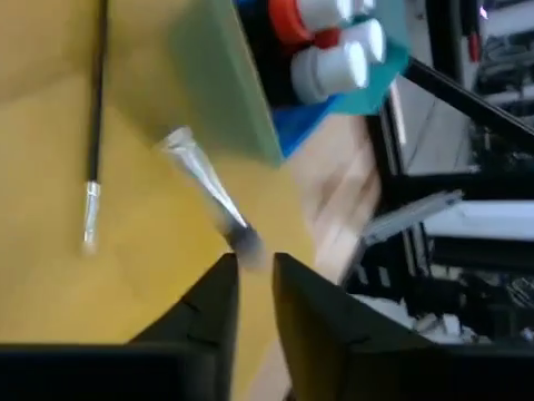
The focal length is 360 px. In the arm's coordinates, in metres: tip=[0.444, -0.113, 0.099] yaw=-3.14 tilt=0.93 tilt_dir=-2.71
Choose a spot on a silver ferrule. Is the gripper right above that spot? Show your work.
Silver ferrule: pixel (94, 187)
Spot straight below the gripper: (73, 241)
Gap right in the picture: about 0.009 m
Gap up in the picture: about 0.027 m
Picture right, in the arm's axes = (cos(yaw), sin(yaw)) = (cos(-3.14), sin(-3.14)) = (-1.000, -0.002)
Picture up, in the arm's axes = (-sin(yaw), cos(yaw)) = (0.002, -1.000)
Move = gap right * picture right + gap up * picture up = 0.009 * (-1.000, -0.002) + 0.027 * (0.002, -1.000) = (-0.009, -0.027) m
New position = tip + move = (0.444, -0.113) + (-0.009, -0.027) = (0.435, -0.140) m
Length of the move = sqrt((-0.009)^2 + (-0.027)^2) = 0.028 m
Lined up (within 0.02 m)? 0.028 >= 0.02, so no
